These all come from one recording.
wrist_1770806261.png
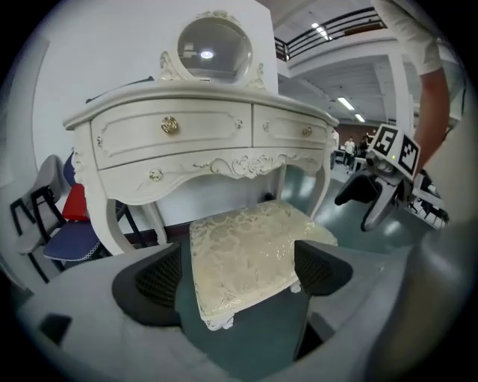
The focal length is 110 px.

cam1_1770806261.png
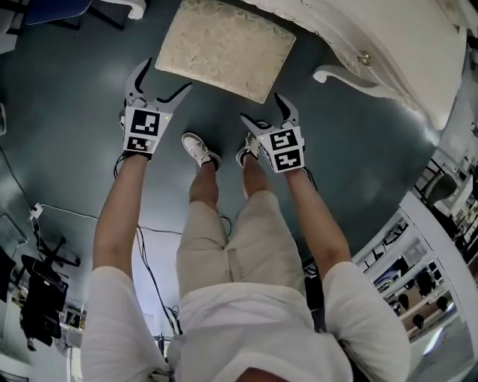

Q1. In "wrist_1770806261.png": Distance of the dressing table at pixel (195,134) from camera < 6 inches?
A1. No.

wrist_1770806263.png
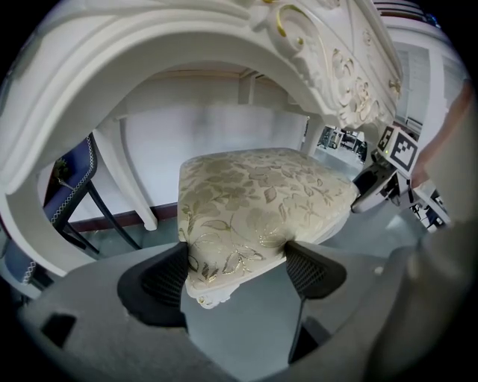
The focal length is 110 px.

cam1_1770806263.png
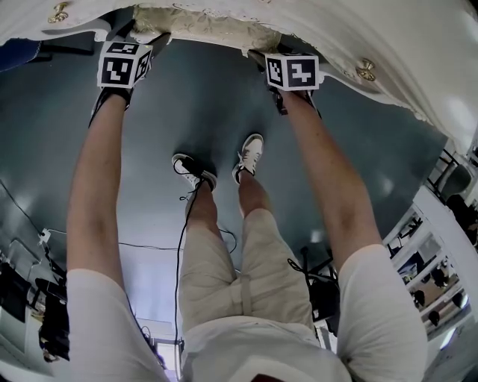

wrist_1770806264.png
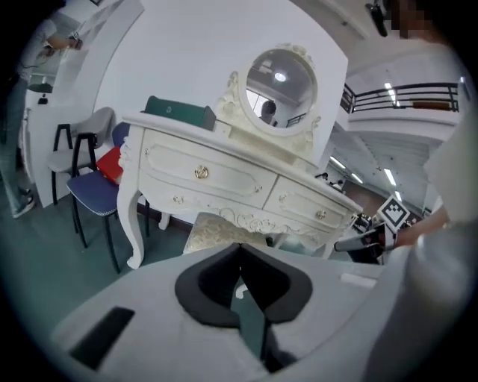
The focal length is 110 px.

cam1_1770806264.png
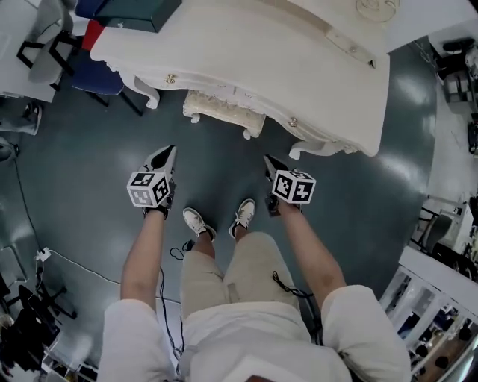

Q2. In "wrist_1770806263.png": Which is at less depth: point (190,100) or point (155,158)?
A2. Point (190,100).

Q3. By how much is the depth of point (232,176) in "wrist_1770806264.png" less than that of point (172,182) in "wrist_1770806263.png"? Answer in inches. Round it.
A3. 7 inches.

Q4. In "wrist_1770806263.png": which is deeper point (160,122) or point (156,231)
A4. Point (156,231).

